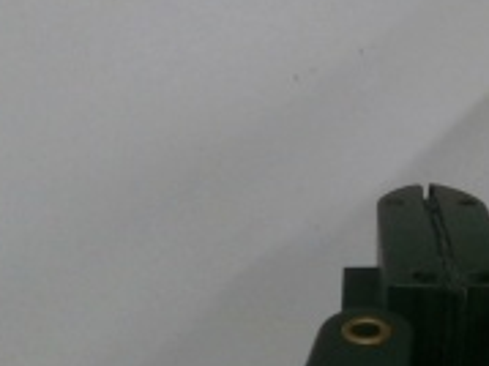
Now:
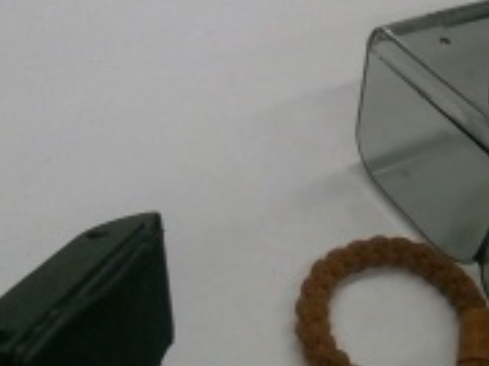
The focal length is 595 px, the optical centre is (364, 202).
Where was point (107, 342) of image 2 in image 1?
on the gripper
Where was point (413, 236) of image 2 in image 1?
out of view
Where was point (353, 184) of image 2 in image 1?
out of view
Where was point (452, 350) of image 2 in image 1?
out of view
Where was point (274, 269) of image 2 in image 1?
out of view
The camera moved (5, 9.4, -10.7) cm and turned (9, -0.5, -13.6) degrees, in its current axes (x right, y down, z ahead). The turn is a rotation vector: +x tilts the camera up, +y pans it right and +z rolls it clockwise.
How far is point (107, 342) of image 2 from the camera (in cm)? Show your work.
Match in image 1: it moves with the camera, so can't triangulate
Depth by eye ≈ 7.3 cm
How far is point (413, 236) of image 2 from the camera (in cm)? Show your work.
Match in image 1: out of view, so can't triangulate
Depth by eye ≈ 18.2 cm
